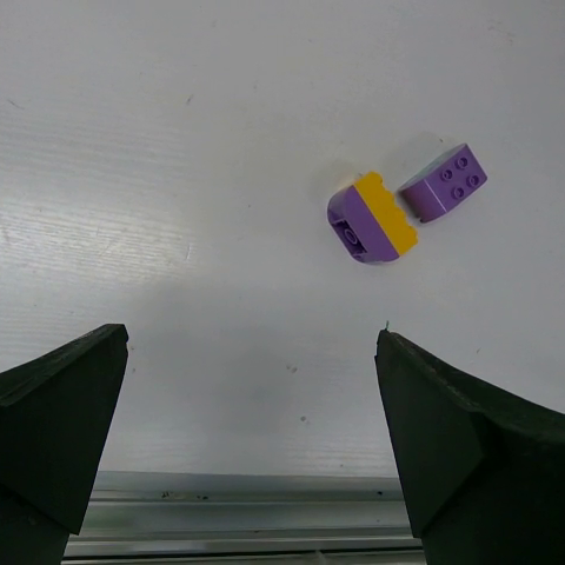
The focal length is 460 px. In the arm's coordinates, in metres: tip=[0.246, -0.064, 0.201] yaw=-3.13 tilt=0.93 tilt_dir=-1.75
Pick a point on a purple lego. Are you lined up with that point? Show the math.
Purple lego: pixel (453, 175)
Spot straight below the gripper: (195, 315)
Error right in the picture ~ 0.182 m
Error up in the picture ~ 0.104 m
Picture right, in the arm's axes = (cos(yaw), sin(yaw)) = (cos(-3.13), sin(-3.13)) = (-1.000, -0.012)
Picture up, in the arm's axes = (-sin(yaw), cos(yaw)) = (0.012, -1.000)
Move = error right * picture right + error up * picture up = 0.182 * (-1.000, -0.012) + 0.104 * (0.012, -1.000) = (-0.181, -0.106) m
Goal = tip + move = (0.246, -0.064) + (-0.181, -0.106) = (0.065, -0.170) m
Distance to move = sqrt((-0.181)**2 + (-0.106)**2) = 0.210 m
Lined up (within 0.02 m)? 0.210 >= 0.02, so no
